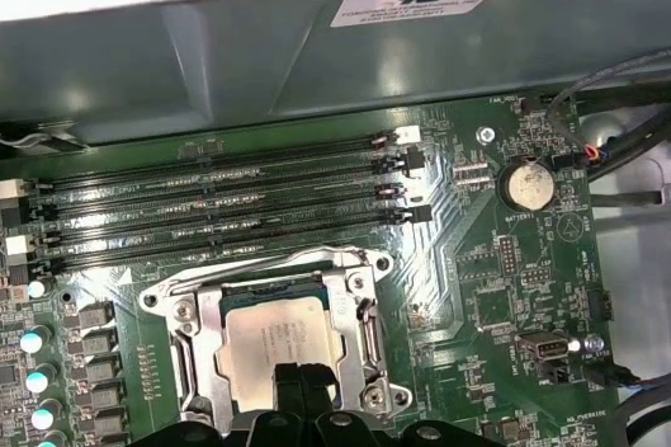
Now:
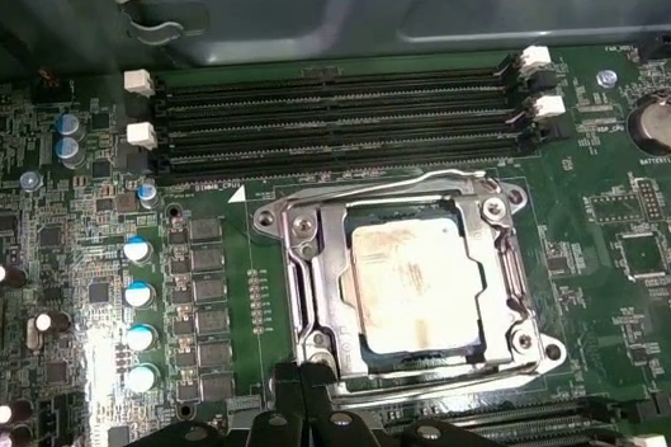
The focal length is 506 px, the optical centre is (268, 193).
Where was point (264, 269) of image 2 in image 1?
[152, 344]
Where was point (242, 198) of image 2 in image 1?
[129, 281]
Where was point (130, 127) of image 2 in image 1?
[8, 240]
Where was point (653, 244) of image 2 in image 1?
[505, 297]
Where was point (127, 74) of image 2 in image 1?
[0, 184]
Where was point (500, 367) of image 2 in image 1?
hidden
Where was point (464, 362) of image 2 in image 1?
hidden
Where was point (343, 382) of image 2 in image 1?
hidden
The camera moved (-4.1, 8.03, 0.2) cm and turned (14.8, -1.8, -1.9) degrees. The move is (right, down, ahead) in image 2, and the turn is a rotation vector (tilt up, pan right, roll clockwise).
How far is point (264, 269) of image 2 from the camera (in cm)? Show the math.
Same point in image 1: (152, 344)
Lens distortion: small
Without the rotation = (152, 344) rotated by (-14.8, 1.8, 1.9) degrees = (148, 496)
Parallax in y = 496 - 269 = 227 px
Pixels from centre = 496 - 193 = 303 px
Depth = (focal length * move down - pixels from centre * move ahead) / parallax = (506 * 8.03 - 303 * 0.2) / 227 = (4063.18 - 60.6) / 227 = 4002.58 / 227 = 17.6 cm
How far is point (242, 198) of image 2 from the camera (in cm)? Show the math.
Same point in image 1: (129, 281)
Lens distortion: small
Without the rotation = (129, 281) rotated by (-14.8, 1.8, 1.9) degrees = (130, 419)
Parallax in y = 419 - 198 = 221 px
Pixels from centre = 419 - 193 = 226 px
Depth = (focal length * move down - pixels from centre * move ahead) / parallax = (506 * 8.03 - 226 * 0.2) / 221 = (4063.18 - 45.2) / 221 = 4017.98 / 221 = 18.2 cm
